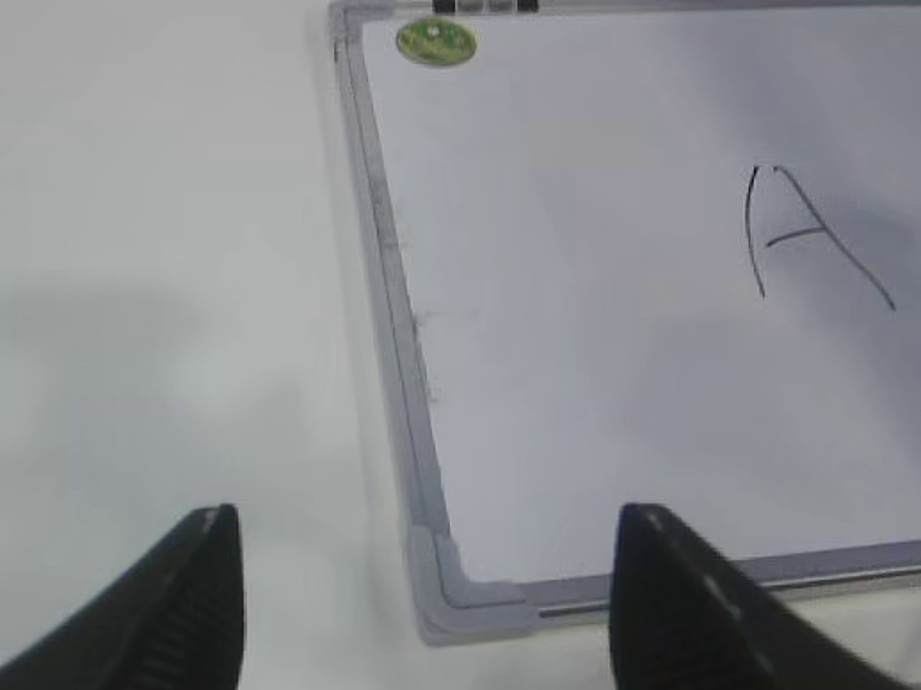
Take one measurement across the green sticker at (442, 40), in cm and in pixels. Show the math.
True size ≈ 5.3 cm
Endpoints: (397, 40), (475, 40)
Size in the image = 475 - 397 = 78 px
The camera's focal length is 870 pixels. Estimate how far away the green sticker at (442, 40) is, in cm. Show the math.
Depth = focal length × true size / size in the image = 870 × 5.3 / 78 = 59.1 cm
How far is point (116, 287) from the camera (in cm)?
46.0
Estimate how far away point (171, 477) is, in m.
0.397
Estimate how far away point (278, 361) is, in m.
0.438
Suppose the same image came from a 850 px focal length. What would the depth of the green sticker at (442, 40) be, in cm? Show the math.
Depth = focal length × true size / size in the image = 850 × 5.3 / 78 = 57.8 cm
